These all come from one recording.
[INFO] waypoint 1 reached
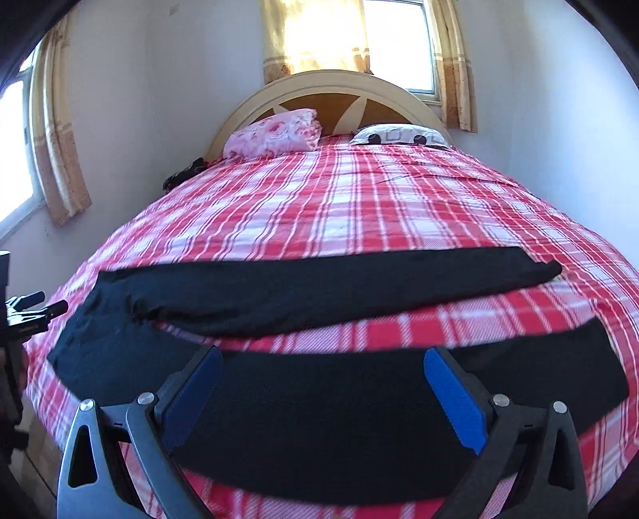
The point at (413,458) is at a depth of 13 centimetres.
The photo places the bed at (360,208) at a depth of 51 centimetres.
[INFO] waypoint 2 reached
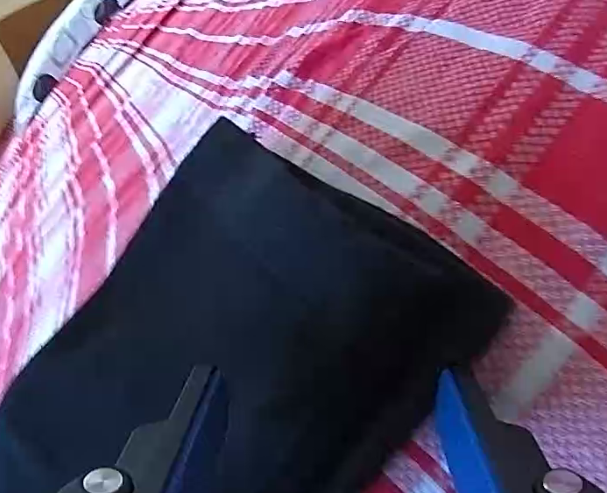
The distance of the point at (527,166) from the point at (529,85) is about 3 centimetres.
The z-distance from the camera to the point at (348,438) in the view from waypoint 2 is 14 centimetres.
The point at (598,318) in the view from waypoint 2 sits 12 centimetres from the camera.
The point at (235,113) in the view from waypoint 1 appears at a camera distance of 148 centimetres.
